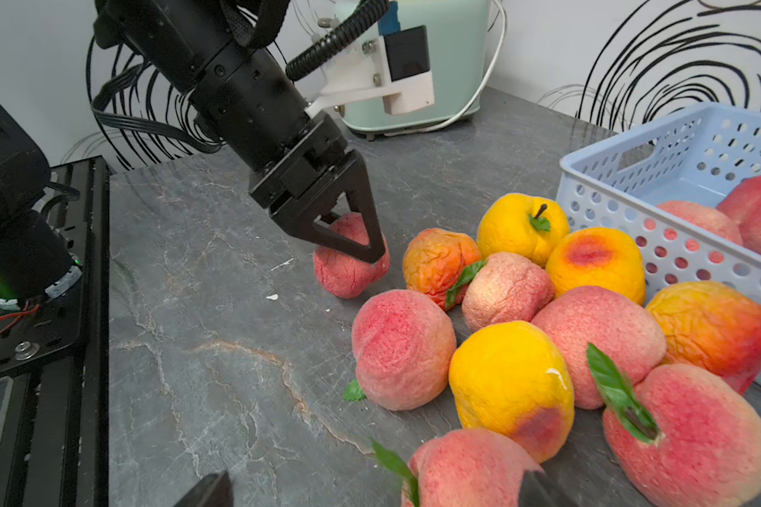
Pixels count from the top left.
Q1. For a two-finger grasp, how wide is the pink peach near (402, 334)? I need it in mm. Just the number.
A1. 64

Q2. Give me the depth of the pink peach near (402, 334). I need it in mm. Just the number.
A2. 204

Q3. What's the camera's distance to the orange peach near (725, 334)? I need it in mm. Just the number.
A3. 203

